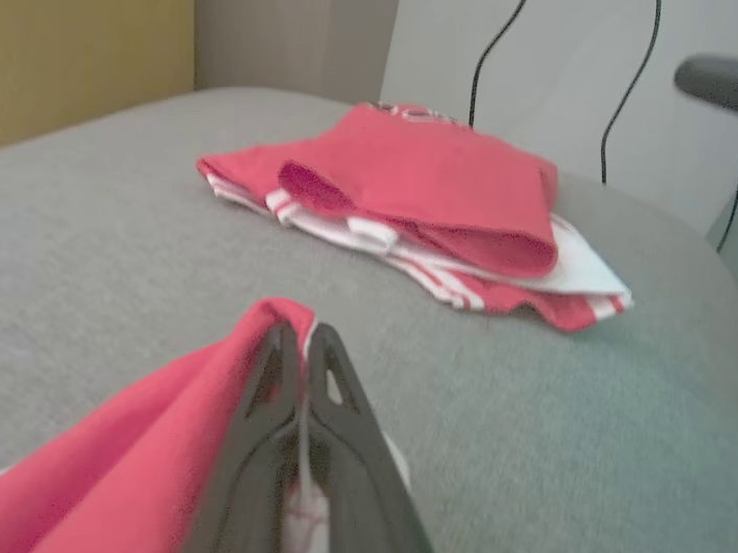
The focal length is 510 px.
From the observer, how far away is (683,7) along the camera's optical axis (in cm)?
58.4

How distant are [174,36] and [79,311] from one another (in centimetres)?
48.3

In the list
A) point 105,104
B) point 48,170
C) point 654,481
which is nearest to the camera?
point 654,481

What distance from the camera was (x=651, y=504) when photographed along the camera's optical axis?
0.605ft

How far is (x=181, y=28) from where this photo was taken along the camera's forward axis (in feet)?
1.845

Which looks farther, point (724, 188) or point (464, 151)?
point (724, 188)

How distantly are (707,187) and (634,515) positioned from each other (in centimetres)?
60.8

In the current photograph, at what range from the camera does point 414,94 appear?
739mm

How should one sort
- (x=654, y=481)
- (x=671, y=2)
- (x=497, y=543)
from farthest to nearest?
(x=671, y=2) → (x=654, y=481) → (x=497, y=543)

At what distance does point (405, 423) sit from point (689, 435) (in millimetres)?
126

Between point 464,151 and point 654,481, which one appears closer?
point 654,481

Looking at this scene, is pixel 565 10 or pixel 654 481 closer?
pixel 654 481

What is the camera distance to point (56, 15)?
40.7 cm

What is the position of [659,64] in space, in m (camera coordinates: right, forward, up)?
(0.325, 0.617, 0.239)

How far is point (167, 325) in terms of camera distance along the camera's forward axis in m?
0.184

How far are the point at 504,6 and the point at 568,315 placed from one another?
1.744 feet

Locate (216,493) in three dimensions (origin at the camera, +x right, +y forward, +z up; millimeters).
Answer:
(-20, 62, -28)

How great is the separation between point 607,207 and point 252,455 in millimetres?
391

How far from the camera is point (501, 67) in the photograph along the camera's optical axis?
2.243ft

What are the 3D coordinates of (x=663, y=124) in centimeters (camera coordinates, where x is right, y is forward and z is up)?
(34.4, 64.5, 17.9)

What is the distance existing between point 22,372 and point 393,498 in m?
0.145

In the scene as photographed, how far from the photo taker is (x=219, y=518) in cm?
5.9

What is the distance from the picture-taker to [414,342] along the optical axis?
214mm
